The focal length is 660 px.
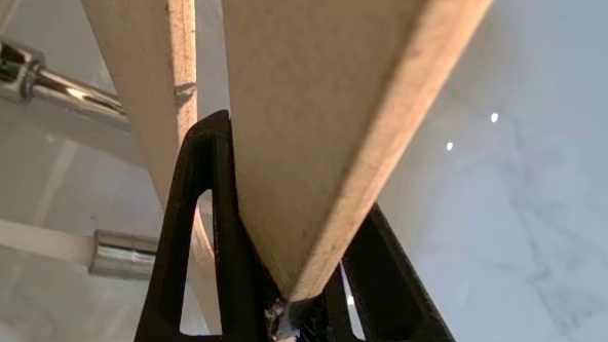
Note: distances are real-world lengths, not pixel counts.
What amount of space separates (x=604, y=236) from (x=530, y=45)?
0.580 ft

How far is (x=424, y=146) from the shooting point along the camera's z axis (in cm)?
59.3

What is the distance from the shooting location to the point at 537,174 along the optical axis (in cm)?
60.1

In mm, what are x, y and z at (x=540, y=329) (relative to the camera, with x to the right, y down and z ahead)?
(187, 127, 571)

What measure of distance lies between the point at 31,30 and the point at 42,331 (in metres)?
0.246

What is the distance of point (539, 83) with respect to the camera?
62.2 centimetres

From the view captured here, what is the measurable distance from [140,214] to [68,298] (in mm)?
88

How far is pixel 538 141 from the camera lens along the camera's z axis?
1.997ft

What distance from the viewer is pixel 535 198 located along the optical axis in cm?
59.6

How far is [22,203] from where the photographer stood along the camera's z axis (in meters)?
0.516

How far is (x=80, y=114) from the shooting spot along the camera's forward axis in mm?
524

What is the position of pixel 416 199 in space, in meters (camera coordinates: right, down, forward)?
(0.091, 0.023, 0.576)

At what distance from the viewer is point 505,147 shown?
601 millimetres

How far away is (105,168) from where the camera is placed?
0.535 meters

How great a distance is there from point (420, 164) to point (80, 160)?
287 millimetres

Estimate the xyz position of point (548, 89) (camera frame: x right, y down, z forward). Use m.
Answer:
(0.212, -0.072, 0.622)
